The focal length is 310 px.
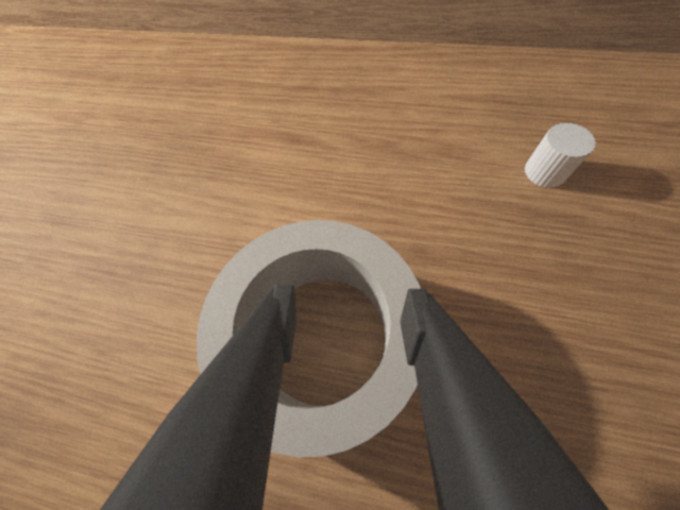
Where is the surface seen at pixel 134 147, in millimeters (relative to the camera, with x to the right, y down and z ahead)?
(-181, -95, 275)

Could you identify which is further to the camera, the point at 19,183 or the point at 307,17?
the point at 307,17

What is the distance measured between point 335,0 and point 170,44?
0.28 meters

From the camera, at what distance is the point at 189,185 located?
9.93 inches

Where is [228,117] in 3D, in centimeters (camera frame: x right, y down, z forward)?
(-10.0, -12.4, 28.1)

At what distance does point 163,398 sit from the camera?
186mm

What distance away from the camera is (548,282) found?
7.68 inches

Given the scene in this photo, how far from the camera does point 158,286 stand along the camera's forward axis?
217mm

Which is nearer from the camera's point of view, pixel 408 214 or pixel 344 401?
pixel 344 401

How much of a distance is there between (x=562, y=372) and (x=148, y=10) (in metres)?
0.78

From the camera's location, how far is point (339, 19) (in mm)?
504

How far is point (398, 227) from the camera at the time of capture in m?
0.22

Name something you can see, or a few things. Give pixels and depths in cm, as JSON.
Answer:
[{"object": "cap", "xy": [559, 154], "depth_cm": 19.7}]

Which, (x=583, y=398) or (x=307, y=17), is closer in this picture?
(x=583, y=398)

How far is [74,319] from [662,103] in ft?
1.52

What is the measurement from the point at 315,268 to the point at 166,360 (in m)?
0.11

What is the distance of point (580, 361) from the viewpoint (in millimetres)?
175

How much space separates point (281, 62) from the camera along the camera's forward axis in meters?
0.31
